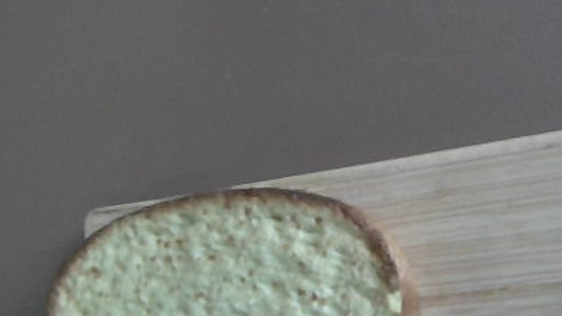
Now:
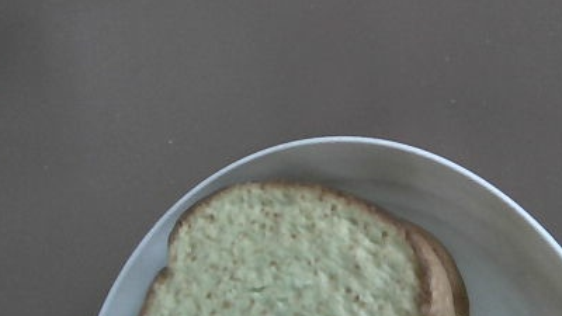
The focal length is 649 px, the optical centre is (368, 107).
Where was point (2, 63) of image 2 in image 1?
out of view
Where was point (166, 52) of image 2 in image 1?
out of view
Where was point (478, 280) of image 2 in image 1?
out of view
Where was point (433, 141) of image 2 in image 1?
out of view
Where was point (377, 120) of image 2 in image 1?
out of view
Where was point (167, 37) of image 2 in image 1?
out of view
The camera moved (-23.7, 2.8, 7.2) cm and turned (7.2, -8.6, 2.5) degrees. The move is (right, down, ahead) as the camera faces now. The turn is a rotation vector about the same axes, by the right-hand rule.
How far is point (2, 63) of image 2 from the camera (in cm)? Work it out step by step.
Match in image 1: out of view, so can't triangulate
Estimated depth ≈ 35.4 cm
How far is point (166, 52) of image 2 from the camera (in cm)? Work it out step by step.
Match in image 1: out of view, so can't triangulate
Estimated depth ≈ 30.5 cm
